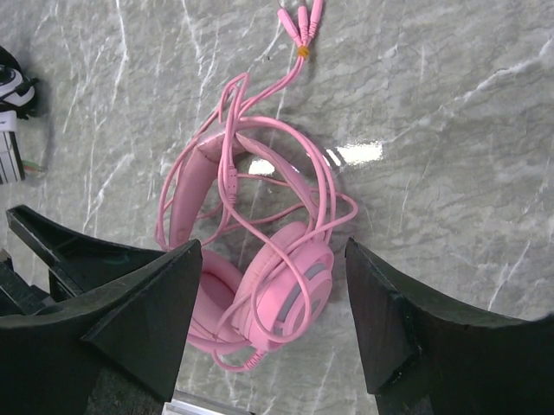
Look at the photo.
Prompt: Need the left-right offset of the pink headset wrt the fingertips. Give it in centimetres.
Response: 0.9 cm to the left.

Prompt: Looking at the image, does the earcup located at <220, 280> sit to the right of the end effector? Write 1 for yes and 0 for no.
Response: 0

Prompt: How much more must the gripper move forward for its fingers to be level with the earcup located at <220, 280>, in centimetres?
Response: Approximately 7.5 cm.

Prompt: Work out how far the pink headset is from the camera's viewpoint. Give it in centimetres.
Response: Approximately 24.0 cm.

